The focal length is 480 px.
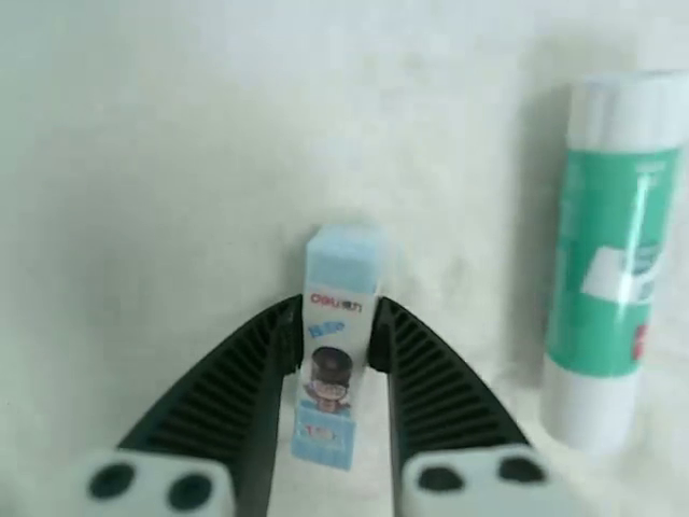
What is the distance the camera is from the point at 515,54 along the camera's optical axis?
5.15 inches

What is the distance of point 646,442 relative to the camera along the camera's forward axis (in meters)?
0.168

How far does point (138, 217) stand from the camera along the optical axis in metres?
0.155

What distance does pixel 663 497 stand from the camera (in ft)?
0.571

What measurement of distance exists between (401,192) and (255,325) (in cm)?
5.8

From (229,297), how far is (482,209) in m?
0.086

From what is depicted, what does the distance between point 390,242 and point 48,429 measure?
0.501 ft

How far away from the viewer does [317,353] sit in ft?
0.440

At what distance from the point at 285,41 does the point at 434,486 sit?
11.5 centimetres

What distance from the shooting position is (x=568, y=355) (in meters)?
0.142

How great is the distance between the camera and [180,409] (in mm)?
95

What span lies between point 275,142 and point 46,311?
0.103 m

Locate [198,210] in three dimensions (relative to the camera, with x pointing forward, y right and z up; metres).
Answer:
(0.151, -0.049, 0.015)

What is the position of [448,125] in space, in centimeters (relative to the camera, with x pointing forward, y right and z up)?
(13.9, 2.7, 3.8)

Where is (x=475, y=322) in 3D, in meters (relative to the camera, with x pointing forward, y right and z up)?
(0.159, 0.039, -0.021)

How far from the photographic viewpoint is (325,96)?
5.41 inches

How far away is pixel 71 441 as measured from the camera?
0.190m

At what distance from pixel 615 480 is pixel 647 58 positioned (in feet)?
0.462
